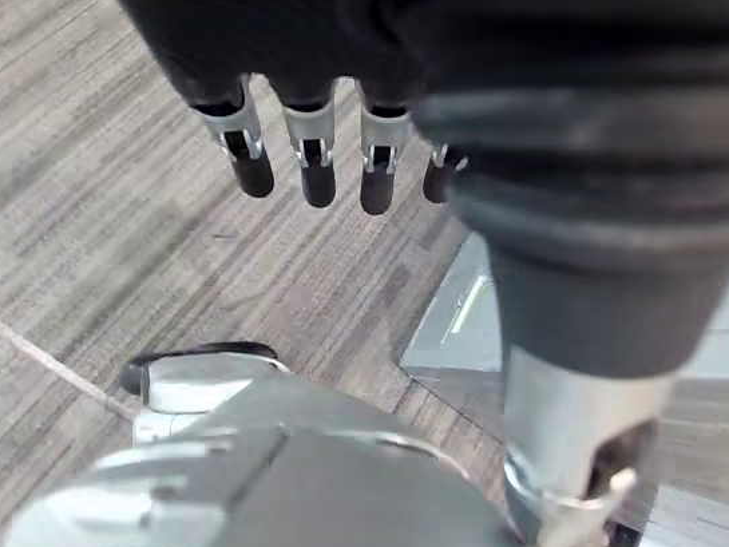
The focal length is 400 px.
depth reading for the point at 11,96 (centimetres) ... 52.5
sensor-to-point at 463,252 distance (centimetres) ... 65.6
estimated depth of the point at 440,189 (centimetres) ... 16.7
